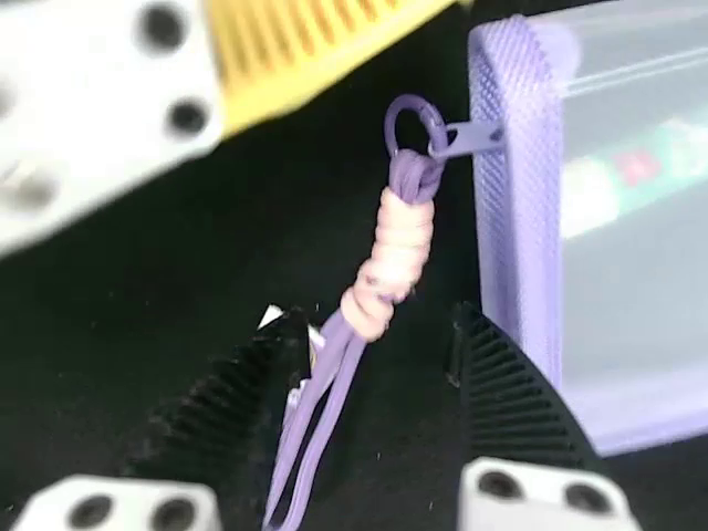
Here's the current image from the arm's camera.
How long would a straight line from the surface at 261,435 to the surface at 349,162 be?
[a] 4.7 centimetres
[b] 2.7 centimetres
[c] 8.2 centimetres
[c] 8.2 centimetres
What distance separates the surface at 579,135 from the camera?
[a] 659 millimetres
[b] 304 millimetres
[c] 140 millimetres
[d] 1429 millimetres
[c] 140 millimetres
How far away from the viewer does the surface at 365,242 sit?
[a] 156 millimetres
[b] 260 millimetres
[a] 156 millimetres
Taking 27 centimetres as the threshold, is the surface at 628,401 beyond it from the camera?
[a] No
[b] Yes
[a] No
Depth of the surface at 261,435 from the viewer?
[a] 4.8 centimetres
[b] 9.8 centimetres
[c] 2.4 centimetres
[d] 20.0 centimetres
[b] 9.8 centimetres
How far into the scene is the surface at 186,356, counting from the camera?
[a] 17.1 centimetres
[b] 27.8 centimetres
[a] 17.1 centimetres
